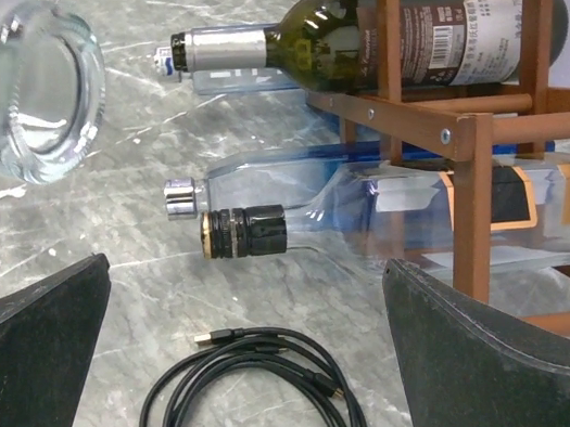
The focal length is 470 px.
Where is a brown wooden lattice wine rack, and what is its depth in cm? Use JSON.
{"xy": [440, 118], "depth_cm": 22.7}
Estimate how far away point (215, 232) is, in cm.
26.3
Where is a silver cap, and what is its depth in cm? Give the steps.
Position in the image: (177, 186)
Endpoints: (178, 179), (182, 219)
Size in pixels = sqrt((182 - 178)**2 + (219 - 179)**2) = 40 px
Actual size ~ 3.1 cm
Depth = focal length * actual size / size in pixels = 470 * 3.1 / 40 = 36.4 cm
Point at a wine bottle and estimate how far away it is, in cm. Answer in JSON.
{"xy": [458, 21], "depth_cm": 33.1}
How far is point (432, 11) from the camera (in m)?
0.33
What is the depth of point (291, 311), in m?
0.41
